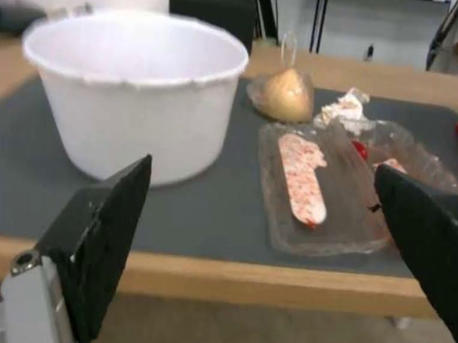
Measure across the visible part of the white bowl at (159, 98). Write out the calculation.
Real span ≈ 17.3 cm
Edges: (44, 86), (231, 107)
Span in pixels = √((231 - 44)² + (107 - 86)²) = 188 px
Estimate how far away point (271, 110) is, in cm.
43.3
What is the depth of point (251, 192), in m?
0.315
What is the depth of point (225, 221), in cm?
27.9
